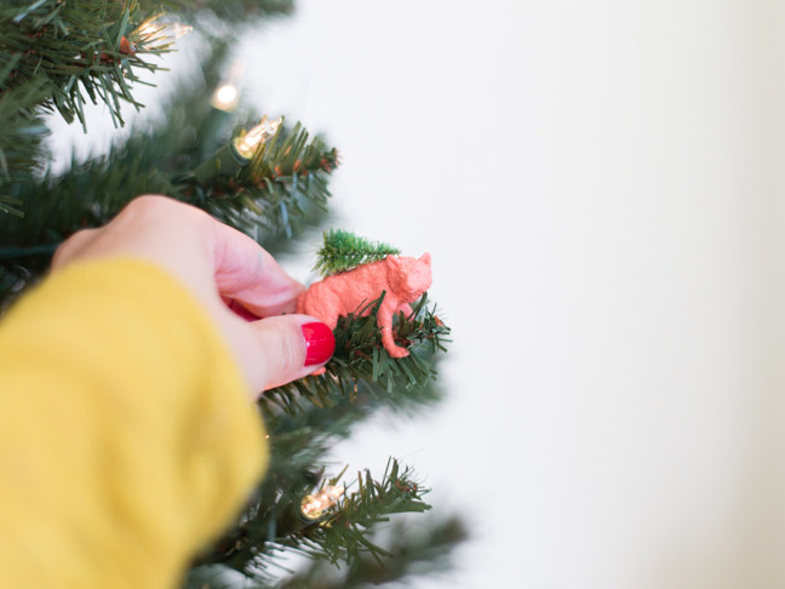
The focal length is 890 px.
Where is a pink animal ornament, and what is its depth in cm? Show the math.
Position in the image: (368, 290)
Edges: (297, 308), (431, 281)
Apparent size = √((431 - 297)² + (308 - 281)²) = 137 px
Actual size ≈ 5.5 cm
Distance = focal length · actual size / apparent size = 890 · 5.5 / 137 = 35.7 cm
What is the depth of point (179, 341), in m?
0.222
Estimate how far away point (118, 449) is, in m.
0.206
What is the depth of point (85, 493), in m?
0.205
